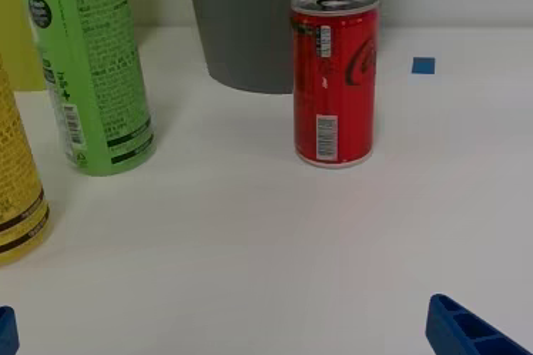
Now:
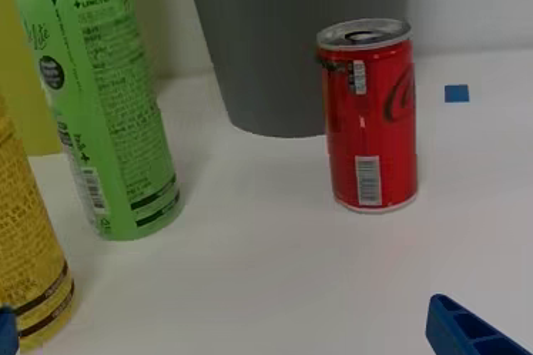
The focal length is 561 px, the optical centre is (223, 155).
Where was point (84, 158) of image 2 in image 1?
[65, 95]
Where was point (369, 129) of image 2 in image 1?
[331, 90]
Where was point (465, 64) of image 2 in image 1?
[436, 38]
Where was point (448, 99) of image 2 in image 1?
[414, 70]
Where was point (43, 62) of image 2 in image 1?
[32, 1]
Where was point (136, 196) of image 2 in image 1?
[112, 134]
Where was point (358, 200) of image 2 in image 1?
[316, 154]
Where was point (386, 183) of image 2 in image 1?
[342, 141]
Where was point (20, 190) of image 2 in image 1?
[5, 119]
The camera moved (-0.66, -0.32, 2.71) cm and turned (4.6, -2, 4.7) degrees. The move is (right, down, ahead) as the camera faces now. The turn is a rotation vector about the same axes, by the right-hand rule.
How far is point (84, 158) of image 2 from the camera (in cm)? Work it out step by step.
Match in image 1: (65, 95)
Lens distortion: small
With the camera's turn undone = (65, 95) rotated by (-4.6, 2, -4.7) degrees = (84, 153)
Parallax in y = 153 - 158 = -5 px, too small to triangulate
Depth by eye: about 33.2 cm
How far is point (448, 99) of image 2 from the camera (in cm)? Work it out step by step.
Match in image 1: (414, 70)
Lens distortion: small
With the camera's turn undone = (414, 70) rotated by (-4.6, 2, -4.7) degrees = (428, 99)
Parallax in x = 428 - 448 = -20 px
Pixels from centre = 428 - 223 = 205 px
Depth = (focal length * move right - pixels from centre * move ahead) / parallax = (561 * (-0.66) - 205 * 2.71) / (-20) = (-370.26 - 555.55) / (-20) = -925.81 / (-20) = 46.3 cm
